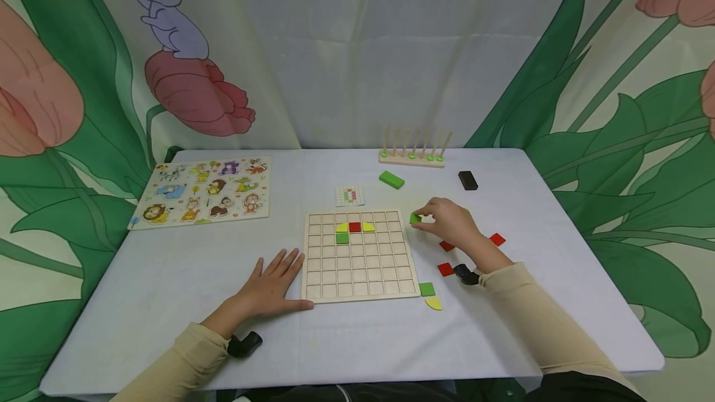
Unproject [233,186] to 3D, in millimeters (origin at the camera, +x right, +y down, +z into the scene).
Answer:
(-302, -40, 654)

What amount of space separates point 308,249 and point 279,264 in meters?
0.066

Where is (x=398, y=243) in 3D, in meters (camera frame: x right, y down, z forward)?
(0.095, 0.101, 0.561)

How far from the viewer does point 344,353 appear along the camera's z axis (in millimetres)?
430

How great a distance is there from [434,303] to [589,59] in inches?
25.18

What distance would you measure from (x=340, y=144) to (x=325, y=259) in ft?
1.309

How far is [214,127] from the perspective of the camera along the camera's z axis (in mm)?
684

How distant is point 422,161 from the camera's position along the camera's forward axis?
728 mm

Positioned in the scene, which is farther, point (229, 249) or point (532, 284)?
point (229, 249)

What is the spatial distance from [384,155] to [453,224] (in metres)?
0.354

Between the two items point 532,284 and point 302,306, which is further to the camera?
point 302,306

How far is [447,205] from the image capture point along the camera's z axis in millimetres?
454

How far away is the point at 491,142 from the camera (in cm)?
76.3

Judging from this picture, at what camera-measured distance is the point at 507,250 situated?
55.9 cm

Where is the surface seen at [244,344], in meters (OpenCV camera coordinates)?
(-0.175, 0.254, 0.417)

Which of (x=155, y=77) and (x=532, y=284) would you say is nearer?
(x=532, y=284)

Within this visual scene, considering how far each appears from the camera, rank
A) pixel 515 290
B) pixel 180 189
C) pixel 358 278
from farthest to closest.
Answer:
pixel 180 189
pixel 358 278
pixel 515 290

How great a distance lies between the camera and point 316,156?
0.750 metres

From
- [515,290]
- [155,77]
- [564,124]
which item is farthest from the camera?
[564,124]

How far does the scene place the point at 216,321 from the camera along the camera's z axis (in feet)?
1.257

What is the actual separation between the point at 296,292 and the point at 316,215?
0.633 ft

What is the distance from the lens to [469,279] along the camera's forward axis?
1.467 ft

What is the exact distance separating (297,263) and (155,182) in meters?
0.452
